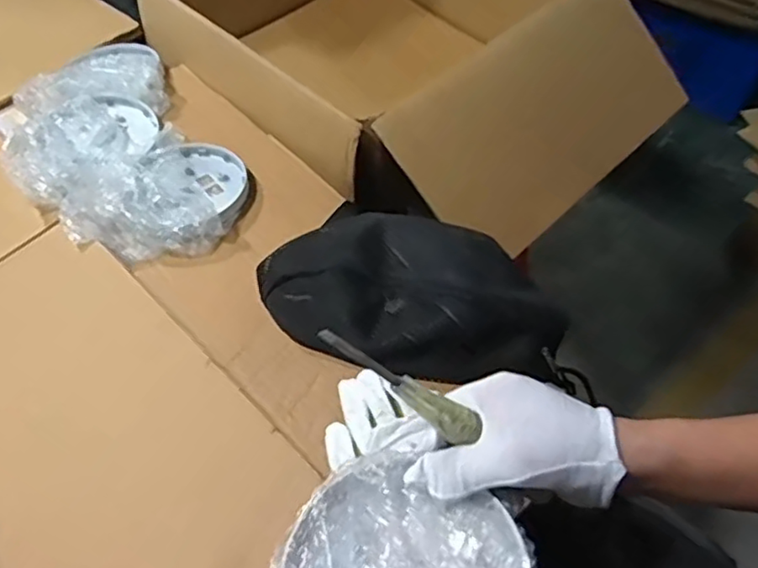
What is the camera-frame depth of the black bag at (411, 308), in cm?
58.0
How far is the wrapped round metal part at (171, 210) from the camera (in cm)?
68.2
